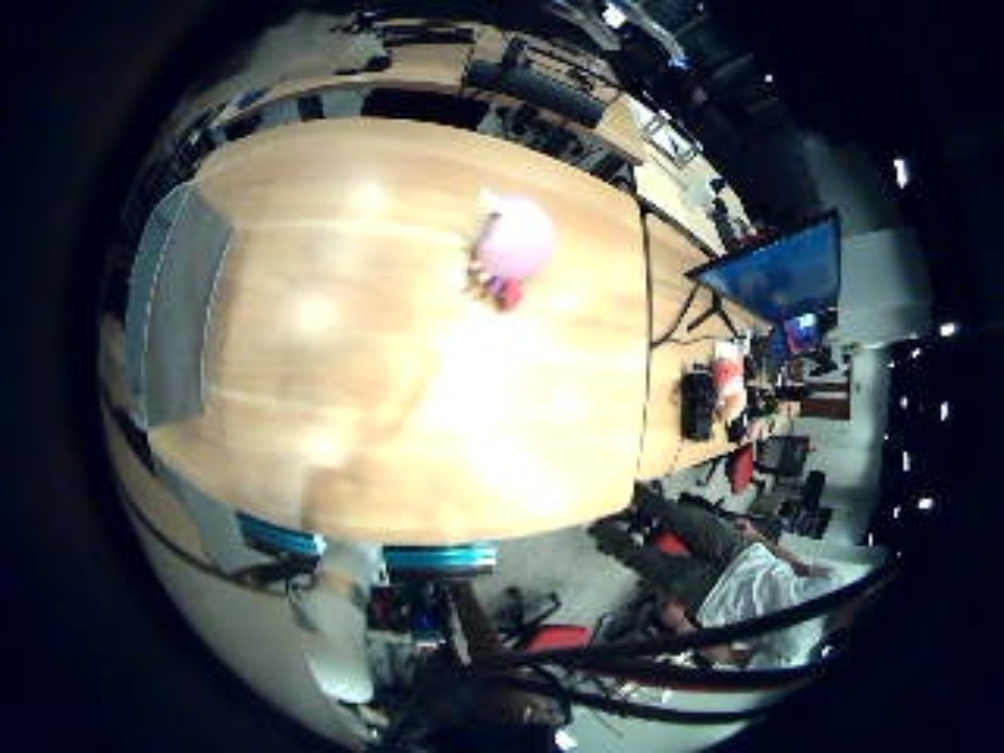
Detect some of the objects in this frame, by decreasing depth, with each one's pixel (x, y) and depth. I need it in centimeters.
pink plush toy: [729, 371]; 57.1 cm
black bag: [698, 390]; 54.4 cm

